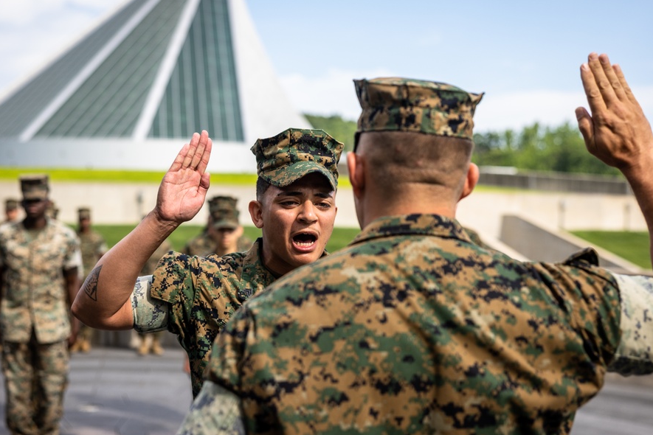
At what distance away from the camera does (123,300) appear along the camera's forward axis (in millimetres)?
2954

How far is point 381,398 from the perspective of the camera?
1.82 meters

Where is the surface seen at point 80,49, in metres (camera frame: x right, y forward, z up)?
(-13.77, 47.97, 9.42)

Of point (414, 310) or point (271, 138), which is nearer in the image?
point (414, 310)

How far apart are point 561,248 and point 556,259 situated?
30cm

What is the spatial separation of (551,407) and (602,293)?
0.28 metres

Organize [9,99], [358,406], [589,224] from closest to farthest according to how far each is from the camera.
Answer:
[358,406], [589,224], [9,99]

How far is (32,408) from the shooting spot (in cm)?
711

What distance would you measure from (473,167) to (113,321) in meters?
1.50

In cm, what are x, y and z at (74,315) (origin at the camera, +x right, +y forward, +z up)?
(-96, 324, -37)

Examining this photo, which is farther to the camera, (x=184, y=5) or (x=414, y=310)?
(x=184, y=5)

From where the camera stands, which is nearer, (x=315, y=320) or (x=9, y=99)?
(x=315, y=320)

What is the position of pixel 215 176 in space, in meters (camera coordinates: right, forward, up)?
(-3.56, 27.58, 1.32)

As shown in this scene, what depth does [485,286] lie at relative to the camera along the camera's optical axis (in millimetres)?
1908

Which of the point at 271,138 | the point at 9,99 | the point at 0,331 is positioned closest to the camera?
the point at 271,138

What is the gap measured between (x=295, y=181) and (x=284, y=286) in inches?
59.7

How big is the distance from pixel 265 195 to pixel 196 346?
0.68m

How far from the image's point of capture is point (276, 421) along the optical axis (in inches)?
69.3

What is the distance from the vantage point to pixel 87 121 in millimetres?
39062

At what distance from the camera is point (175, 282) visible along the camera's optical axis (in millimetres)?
3118

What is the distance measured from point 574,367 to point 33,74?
159ft

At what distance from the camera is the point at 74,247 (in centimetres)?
755

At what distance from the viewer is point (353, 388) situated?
5.93 ft
